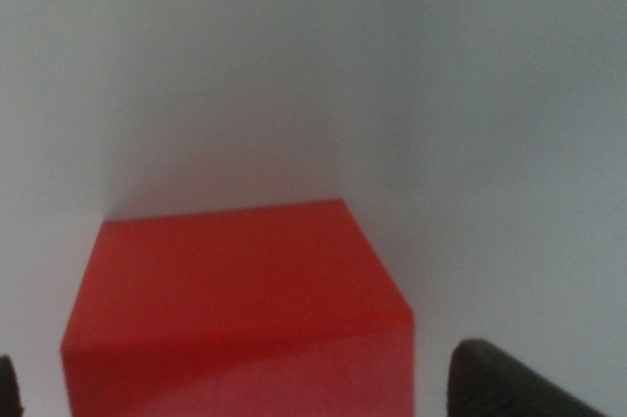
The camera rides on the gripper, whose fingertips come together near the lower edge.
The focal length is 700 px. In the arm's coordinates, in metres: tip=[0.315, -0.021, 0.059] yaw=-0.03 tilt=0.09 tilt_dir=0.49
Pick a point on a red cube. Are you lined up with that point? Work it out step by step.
Red cube: pixel (241, 351)
Spot straight below the gripper: (240, 408)
Gap right in the picture ≈ -0.002 m
Gap up in the picture ≈ 0.021 m
Picture right, in the arm's axes = (cos(yaw), sin(yaw)) = (cos(-0.03), sin(-0.03)) = (1.000, -0.030)
Picture up, in the arm's axes = (-sin(yaw), cos(yaw)) = (0.030, 1.000)
Move = gap right · picture right + gap up · picture up = -0.002 · (1.000, -0.030) + 0.021 · (0.030, 1.000) = (-0.001, 0.021) m
Target = tip + move = (0.315, -0.021) + (-0.001, 0.021) = (0.314, 0.000) m
Distance to move = √((-0.001)² + 0.021²) = 0.021 m
Lined up (within 0.02 m)? 0.021 ≥ 0.02, so no
